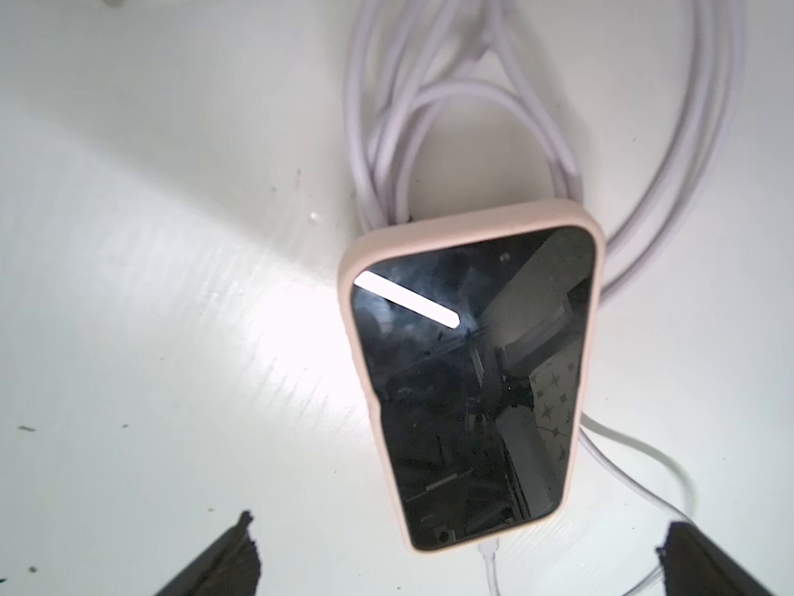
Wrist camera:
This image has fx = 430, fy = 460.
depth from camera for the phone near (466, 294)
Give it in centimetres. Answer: about 11.7 centimetres
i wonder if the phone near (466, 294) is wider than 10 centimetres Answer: no
